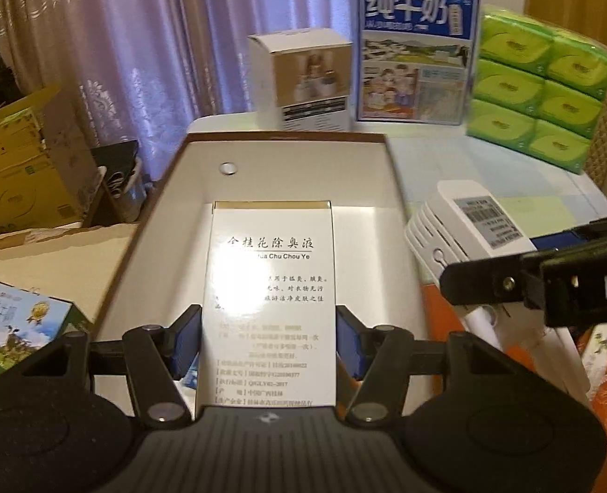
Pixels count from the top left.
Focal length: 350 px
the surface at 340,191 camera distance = 458 mm
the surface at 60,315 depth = 523 mm
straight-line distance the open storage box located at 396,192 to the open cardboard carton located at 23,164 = 1012 mm
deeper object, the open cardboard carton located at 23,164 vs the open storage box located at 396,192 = the open cardboard carton
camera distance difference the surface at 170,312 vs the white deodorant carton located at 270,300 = 215 mm
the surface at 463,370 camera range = 74 mm
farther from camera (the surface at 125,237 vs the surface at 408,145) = the surface at 125,237
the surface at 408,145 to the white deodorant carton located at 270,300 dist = 527 mm
